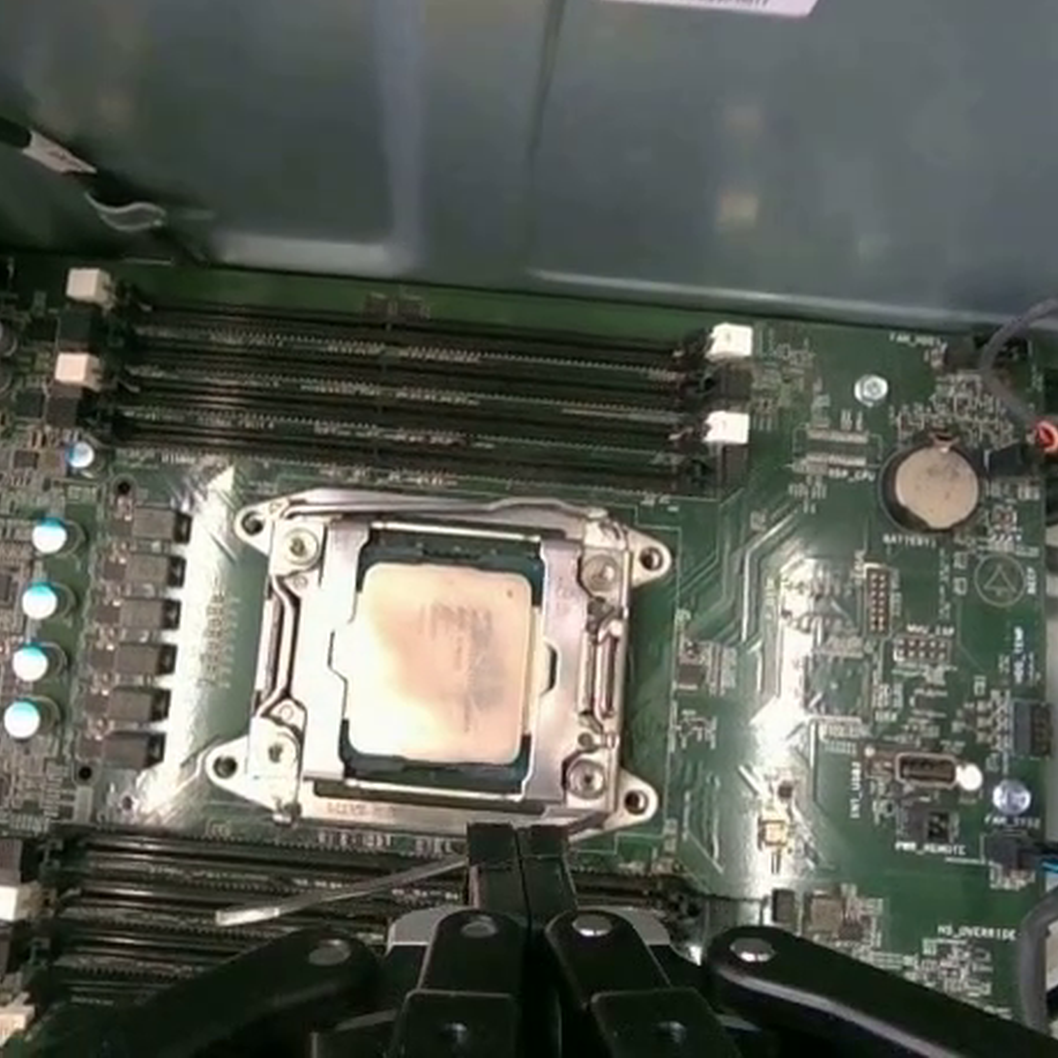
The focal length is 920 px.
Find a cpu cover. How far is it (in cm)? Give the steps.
Pixel: (287, 645)
Edge pixels: (259, 652), (625, 674)
Apparent span = sqrt((625 - 259)^2 + (674 - 652)^2) = 367 px
Physical span ≈ 8.3 cm
Distance = focal length * physical span / apparent span = 920 * 8.3 / 367 = 20.8 cm
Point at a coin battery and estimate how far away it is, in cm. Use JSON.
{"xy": [929, 488], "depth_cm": 21.5}
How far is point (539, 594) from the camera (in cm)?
21.0
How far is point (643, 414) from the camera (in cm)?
22.0
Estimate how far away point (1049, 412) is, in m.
0.24
